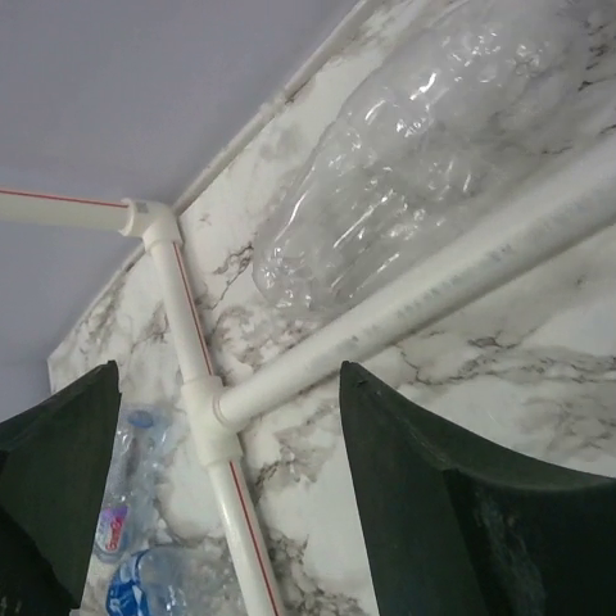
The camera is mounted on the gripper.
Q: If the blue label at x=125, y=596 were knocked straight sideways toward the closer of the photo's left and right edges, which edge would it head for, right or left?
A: left
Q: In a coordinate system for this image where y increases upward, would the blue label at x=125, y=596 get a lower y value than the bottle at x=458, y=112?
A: yes
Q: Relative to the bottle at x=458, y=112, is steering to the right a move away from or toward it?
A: toward
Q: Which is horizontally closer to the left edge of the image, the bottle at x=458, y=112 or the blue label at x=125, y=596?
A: the blue label
